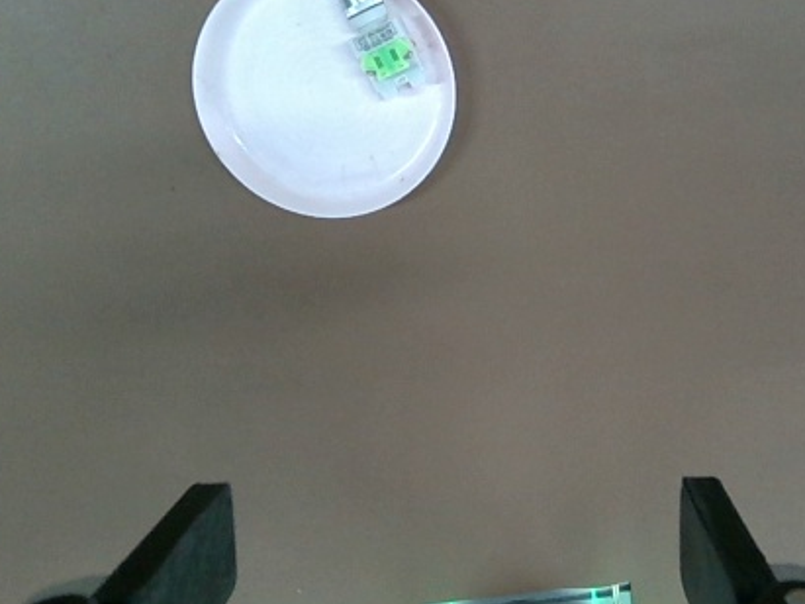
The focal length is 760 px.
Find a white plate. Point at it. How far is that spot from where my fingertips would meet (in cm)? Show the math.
Where the fingertips would meet: pixel (461, 497), depth: about 16.4 cm
White plate: pixel (296, 122), depth: about 55.7 cm
Forward = object depth - fingertip depth = 55.7 - 16.4 = 39.3 cm
Right of the fingertips: about -14.6 cm
Down from the fingertips: about -12.7 cm
Distance = sqrt(forward^2 + right^2 + down^2) = sqrt(39.3^2 + (-14.6)^2 + (-12.7)^2) = 43.8 cm
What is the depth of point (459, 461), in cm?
65.3
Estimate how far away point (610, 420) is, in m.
0.641
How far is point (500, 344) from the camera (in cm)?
61.7
